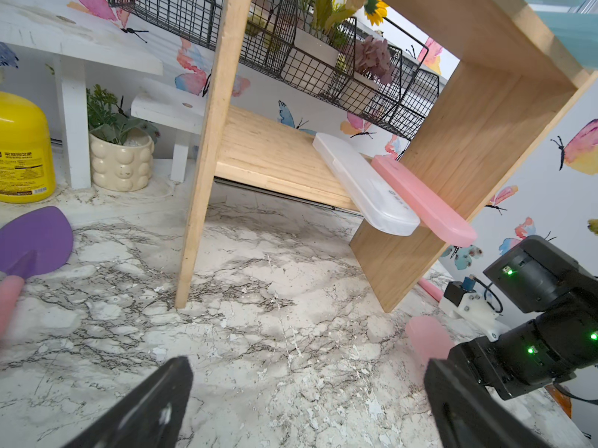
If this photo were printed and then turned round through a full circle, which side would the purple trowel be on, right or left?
left
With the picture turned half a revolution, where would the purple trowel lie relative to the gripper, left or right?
right
